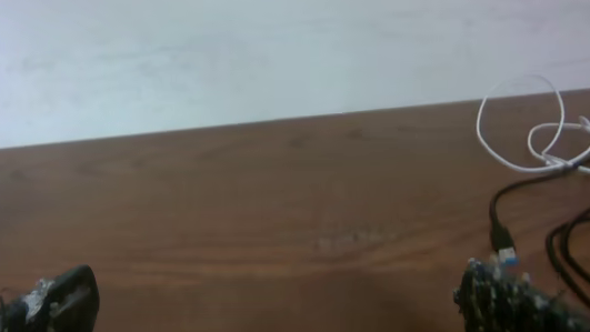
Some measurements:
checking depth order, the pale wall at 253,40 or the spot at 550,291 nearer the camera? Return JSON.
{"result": "spot at 550,291"}
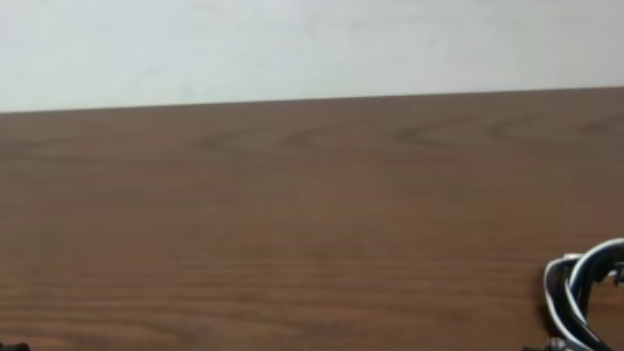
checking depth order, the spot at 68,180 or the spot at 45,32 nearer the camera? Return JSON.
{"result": "spot at 68,180"}
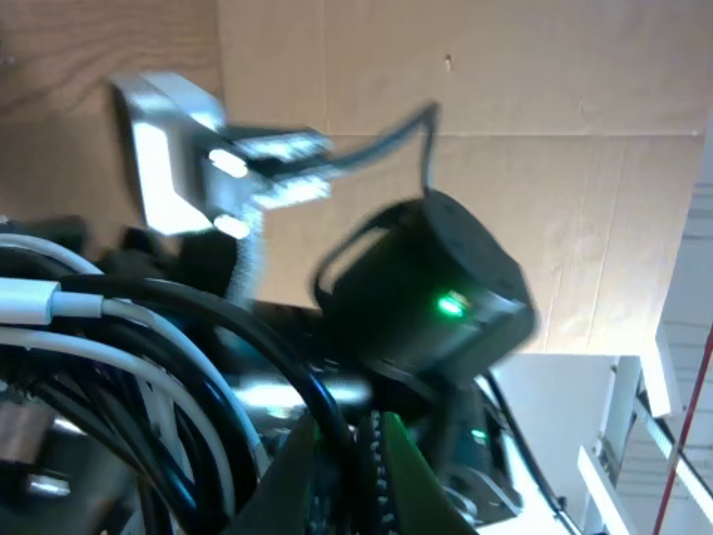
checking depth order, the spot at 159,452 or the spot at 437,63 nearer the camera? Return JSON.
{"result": "spot at 159,452"}
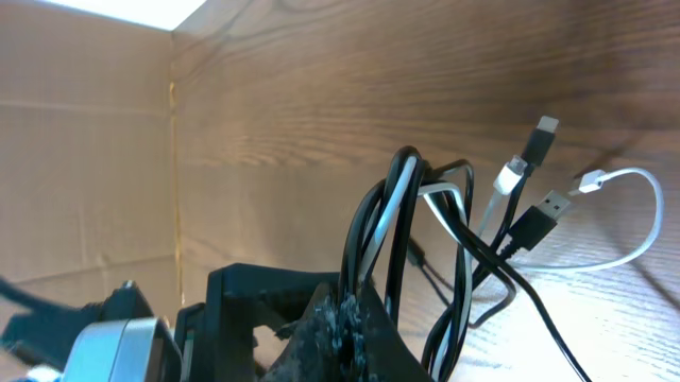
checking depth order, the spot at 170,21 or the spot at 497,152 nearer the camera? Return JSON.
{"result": "spot at 497,152"}
